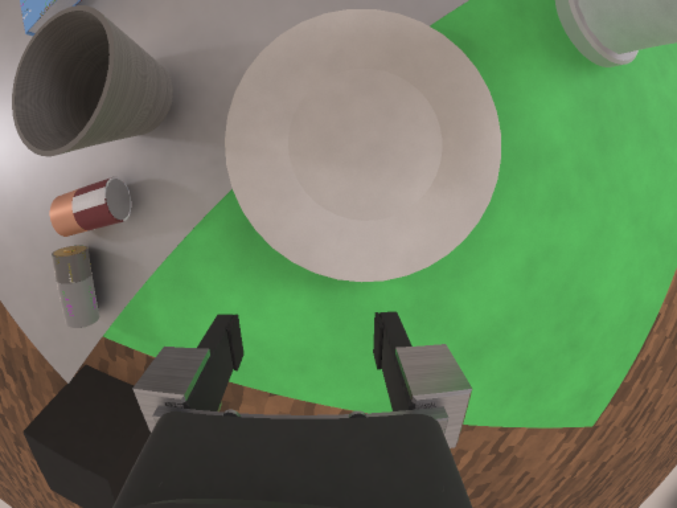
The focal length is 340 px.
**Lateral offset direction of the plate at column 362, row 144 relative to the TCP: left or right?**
Right.

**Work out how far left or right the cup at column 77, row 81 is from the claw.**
Left 15.3 cm.

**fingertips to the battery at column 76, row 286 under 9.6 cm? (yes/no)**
No.

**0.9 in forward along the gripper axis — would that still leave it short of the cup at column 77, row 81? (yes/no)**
Yes.

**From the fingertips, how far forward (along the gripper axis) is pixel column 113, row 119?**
About 1.8 cm.

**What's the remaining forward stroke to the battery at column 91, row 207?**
About 5.9 cm.

